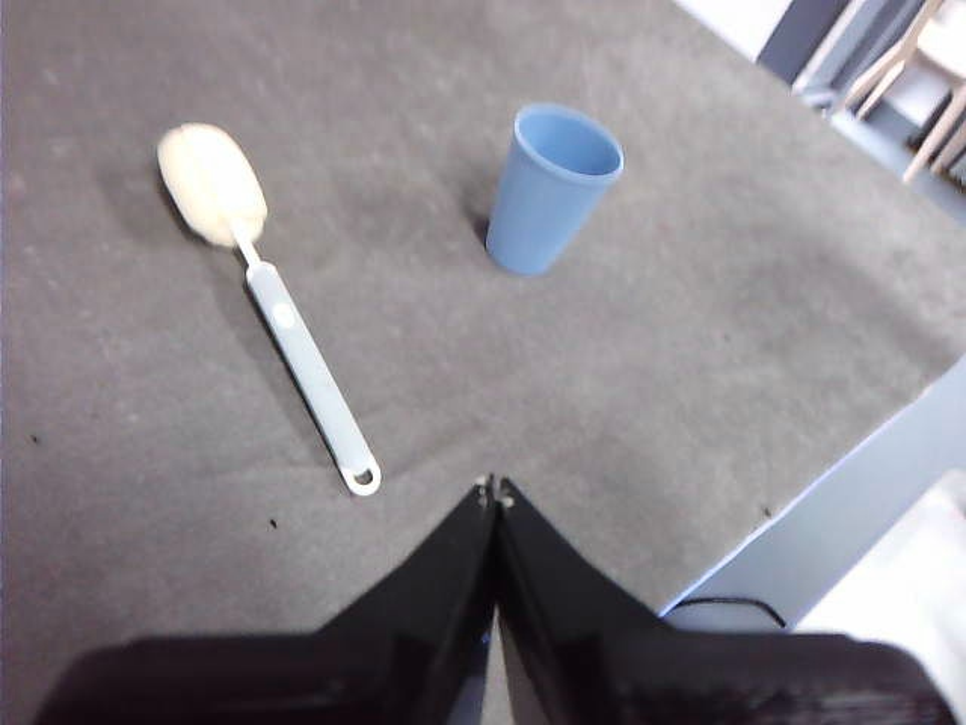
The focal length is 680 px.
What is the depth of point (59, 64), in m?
0.520
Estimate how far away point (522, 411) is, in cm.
45.4
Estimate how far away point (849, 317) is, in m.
0.650
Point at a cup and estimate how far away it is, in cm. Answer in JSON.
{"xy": [554, 203], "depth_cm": 46.2}
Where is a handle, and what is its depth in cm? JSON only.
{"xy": [359, 472], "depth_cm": 38.4}
